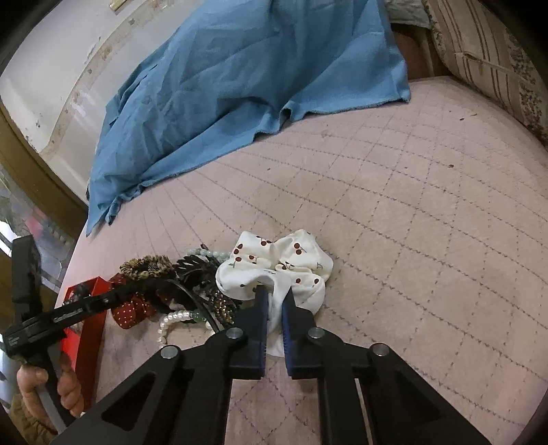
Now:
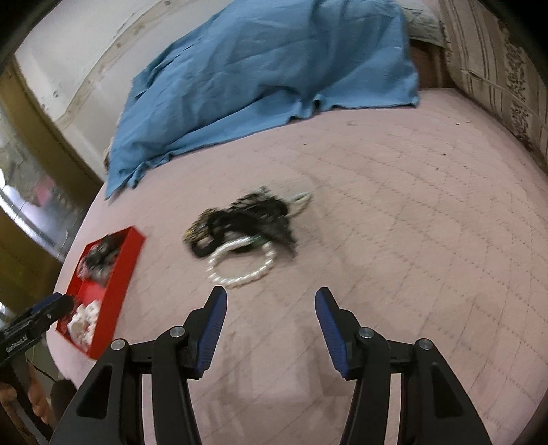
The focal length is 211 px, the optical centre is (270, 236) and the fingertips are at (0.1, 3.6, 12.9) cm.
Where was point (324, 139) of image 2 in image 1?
[292, 160]
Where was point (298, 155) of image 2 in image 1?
[259, 186]
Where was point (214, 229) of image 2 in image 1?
[158, 296]
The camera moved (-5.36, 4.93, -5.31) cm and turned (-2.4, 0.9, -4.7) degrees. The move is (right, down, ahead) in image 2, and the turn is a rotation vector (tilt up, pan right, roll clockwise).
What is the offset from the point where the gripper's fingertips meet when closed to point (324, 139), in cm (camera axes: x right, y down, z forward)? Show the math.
Match in image 1: (292, 160)
Lens distortion: too large to triangulate
Estimated depth ≈ 29.6 cm
Right of the camera ≈ 8.4 cm
Down from the camera ≈ -15.1 cm
Offset = (right, down, depth) - fingertips = (8.4, -15.1, 29.6) - (0.1, 3.6, 12.9) = (8.3, -18.7, 16.7) cm
Is that point where the fingertips would close? no
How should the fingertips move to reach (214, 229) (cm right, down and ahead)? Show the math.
Match in image 1: (158, 296)
Lens distortion: too large to triangulate
Estimated depth ≈ 23.2 cm
Right of the camera ≈ -6.3 cm
Down from the camera ≈ -0.7 cm
Offset = (right, down, depth) - fingertips = (-6.3, -0.7, 23.2) - (0.1, 3.6, 12.9) = (-6.4, -4.3, 10.3) cm
Is that point where the fingertips would close? no
